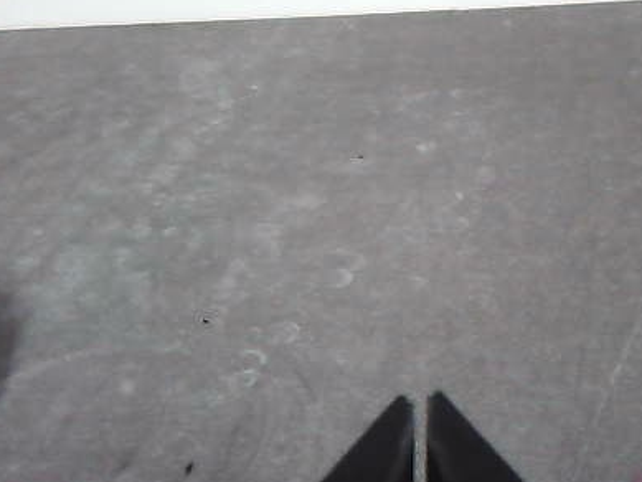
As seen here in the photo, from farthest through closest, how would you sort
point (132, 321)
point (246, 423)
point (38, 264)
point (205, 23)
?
point (205, 23) → point (38, 264) → point (132, 321) → point (246, 423)

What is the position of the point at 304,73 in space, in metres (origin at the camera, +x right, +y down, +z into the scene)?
(-0.013, -0.132, 0.591)

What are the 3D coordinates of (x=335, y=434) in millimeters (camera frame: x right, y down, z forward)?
(6, 72, 277)

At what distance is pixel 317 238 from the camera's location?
1.284 ft

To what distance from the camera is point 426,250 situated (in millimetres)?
369

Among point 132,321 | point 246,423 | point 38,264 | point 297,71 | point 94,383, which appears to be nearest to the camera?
point 246,423

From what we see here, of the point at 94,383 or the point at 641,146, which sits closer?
the point at 94,383

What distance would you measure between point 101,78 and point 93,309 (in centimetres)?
32.0

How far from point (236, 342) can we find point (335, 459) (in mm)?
82

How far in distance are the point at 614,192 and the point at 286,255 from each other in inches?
7.10

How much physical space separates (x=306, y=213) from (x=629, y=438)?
0.707 ft

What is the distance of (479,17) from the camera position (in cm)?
65.7

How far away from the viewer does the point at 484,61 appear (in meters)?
0.569

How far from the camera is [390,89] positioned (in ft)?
1.793

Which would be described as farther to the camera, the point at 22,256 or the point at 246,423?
the point at 22,256

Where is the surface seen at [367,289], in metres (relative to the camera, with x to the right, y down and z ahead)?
(0.022, 0.023, 0.349)

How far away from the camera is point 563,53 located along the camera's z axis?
563 mm

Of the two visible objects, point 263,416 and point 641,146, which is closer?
point 263,416

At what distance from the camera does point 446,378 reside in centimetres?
29.3

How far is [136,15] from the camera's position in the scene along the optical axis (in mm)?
735

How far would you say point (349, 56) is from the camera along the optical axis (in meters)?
0.612

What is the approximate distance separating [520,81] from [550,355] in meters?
0.291

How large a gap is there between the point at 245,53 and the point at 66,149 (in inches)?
7.34
